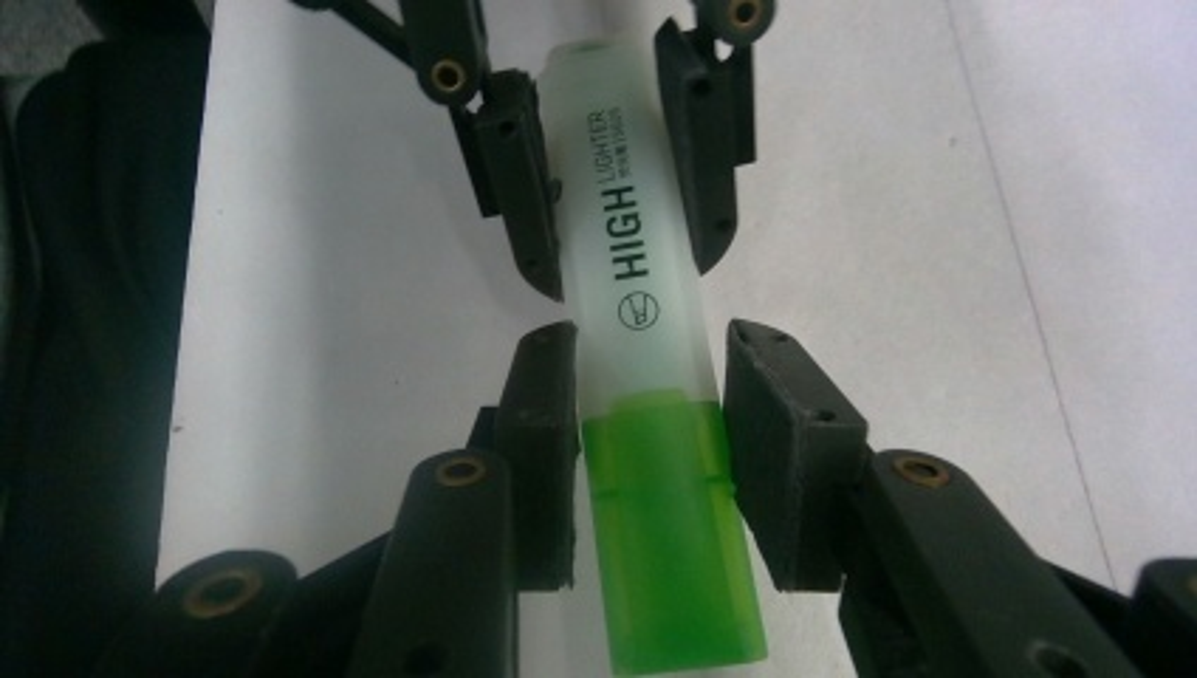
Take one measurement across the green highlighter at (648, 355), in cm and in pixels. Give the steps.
Physical size ~ 1.9 cm
Edges: (577, 367), (708, 345)
Size in the image = sqrt((708 - 577)**2 + (367 - 345)**2) = 133 px
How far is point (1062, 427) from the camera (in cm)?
13.4
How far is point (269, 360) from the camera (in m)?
0.14
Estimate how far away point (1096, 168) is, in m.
0.15
